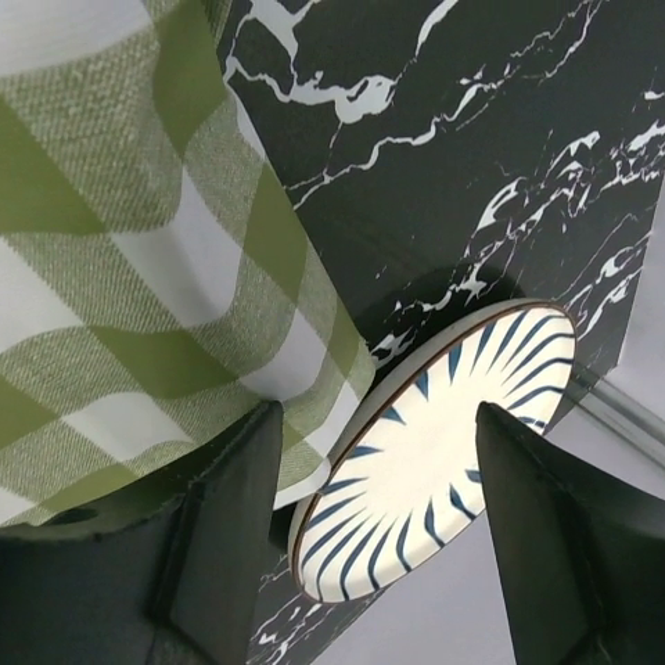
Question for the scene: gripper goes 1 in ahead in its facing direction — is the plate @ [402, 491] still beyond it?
yep

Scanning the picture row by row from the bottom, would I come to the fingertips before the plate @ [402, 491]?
nope

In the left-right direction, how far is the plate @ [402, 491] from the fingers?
0.5 in to the right

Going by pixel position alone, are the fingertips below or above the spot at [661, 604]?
above

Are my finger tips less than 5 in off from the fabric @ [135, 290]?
yep

